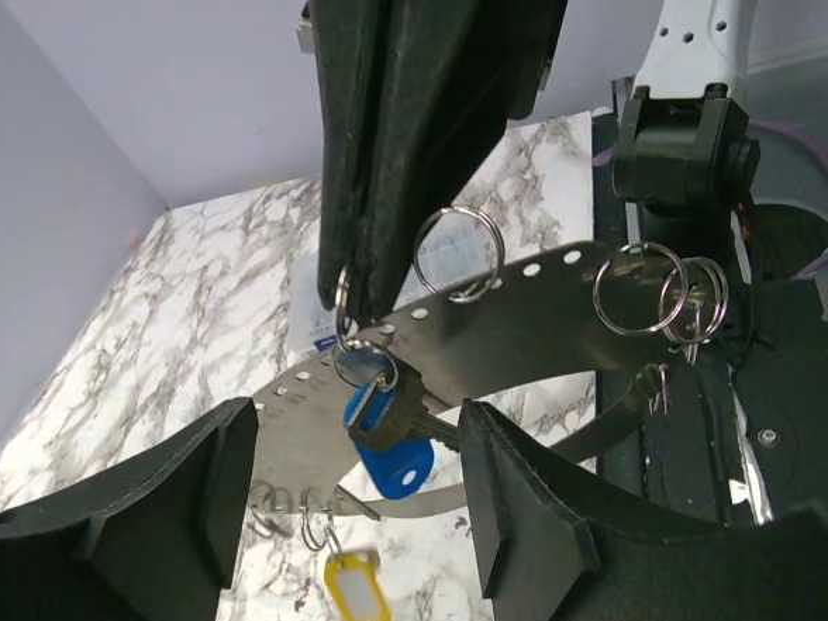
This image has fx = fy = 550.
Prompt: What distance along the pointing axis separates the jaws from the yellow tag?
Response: About 1.9 centimeters.

